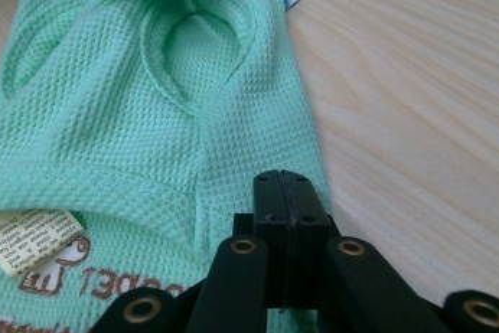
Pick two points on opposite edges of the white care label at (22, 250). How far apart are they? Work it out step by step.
Actual size: about 1.9 cm
Endpoints: (21, 211), (24, 273)
Apparent size = sqrt((24 - 21)^2 + (273 - 211)^2) = 62 px
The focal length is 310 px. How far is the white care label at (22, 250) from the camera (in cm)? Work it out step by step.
Distance = focal length * actual size / apparent size = 310 * 1.9 / 62 = 9.5 cm
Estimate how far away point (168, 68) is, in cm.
13.3
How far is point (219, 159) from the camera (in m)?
0.099
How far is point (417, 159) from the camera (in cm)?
12.0
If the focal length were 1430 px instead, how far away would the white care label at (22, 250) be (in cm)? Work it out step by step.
Distance = focal length * actual size / apparent size = 1430 * 1.9 / 62 = 43.8 cm
